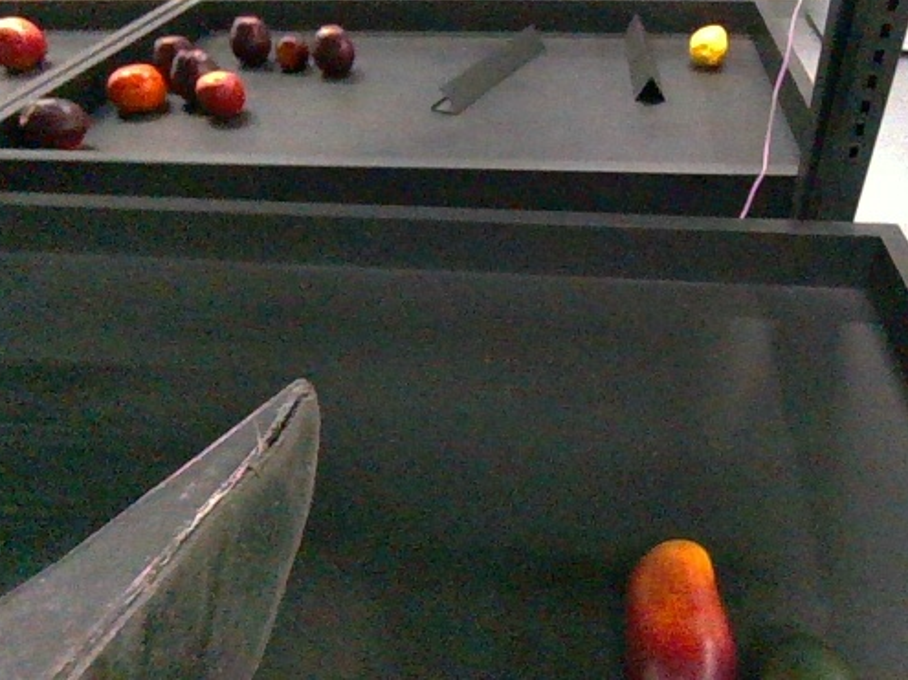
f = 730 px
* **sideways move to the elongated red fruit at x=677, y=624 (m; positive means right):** 0.064
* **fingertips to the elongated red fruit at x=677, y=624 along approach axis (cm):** 19.4
